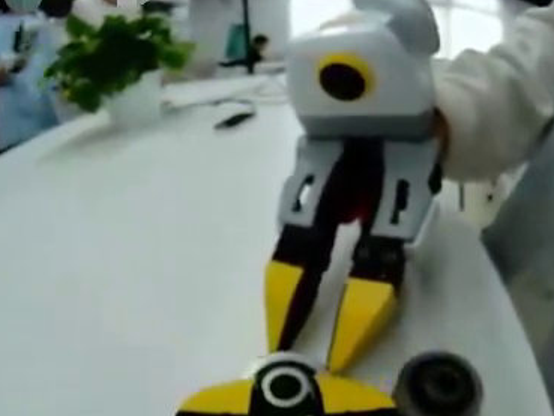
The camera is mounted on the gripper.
Which is further into the scene, point (394, 98) or point (298, 374)?
A: point (394, 98)
B: point (298, 374)
A
How far away from the viewer does point (488, 302) sit?
A: 28.1 centimetres
B: 46.9 centimetres
C: 16.9 centimetres
C
Where along the depth axis is point (206, 17), counting from the camera?
A: 420.6 centimetres
B: 1218.8 centimetres
C: 247.1 centimetres
D: 716.0 centimetres
A
Between point (545, 290) and point (101, 278), which is at greater depth?
A: point (101, 278)
B: point (545, 290)
A
what is distance of point (380, 0) to the camera
A: 23.4 centimetres
B: 13.3 centimetres
B
